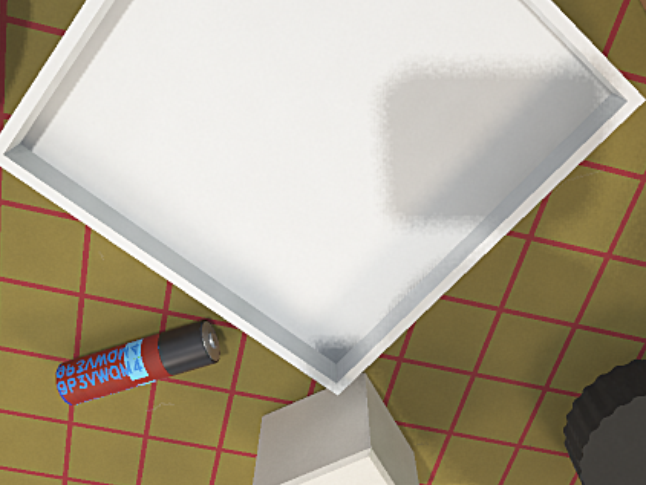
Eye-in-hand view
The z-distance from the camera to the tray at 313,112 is 18.5 centimeters.
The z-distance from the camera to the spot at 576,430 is 22.2 centimeters.
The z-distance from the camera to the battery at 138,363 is 20.7 centimeters.
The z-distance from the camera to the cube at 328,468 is 19.1 centimeters.
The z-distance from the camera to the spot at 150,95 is 18.3 centimeters.
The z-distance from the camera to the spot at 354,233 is 19.9 centimeters.
